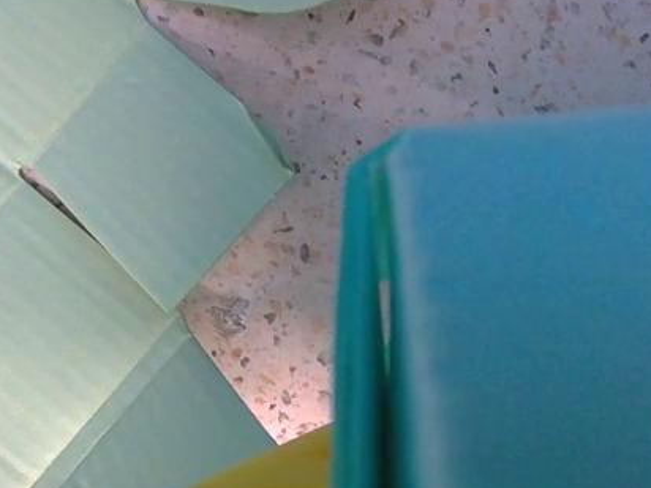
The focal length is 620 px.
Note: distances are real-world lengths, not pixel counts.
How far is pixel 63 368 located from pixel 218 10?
0.254 feet

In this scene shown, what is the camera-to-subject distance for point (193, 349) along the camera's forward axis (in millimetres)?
129

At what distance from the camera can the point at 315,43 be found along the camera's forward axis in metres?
0.122

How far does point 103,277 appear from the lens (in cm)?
12.7

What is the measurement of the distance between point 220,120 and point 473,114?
0.167ft

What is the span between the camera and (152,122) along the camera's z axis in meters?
0.124

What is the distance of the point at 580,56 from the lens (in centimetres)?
12.2

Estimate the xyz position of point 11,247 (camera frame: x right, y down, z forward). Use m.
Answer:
(-0.061, 0.001, 0.126)

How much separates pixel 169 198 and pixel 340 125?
0.037 metres

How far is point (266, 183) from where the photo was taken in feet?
0.410

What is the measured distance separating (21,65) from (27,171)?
0.066ft

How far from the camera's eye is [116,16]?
0.399 ft

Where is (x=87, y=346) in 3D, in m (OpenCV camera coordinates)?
(-0.047, 0.020, 0.129)

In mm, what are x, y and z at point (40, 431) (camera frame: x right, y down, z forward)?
(-57, 38, 130)

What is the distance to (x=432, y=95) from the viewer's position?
123mm

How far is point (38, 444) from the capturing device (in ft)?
0.429

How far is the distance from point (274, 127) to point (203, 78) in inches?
0.65
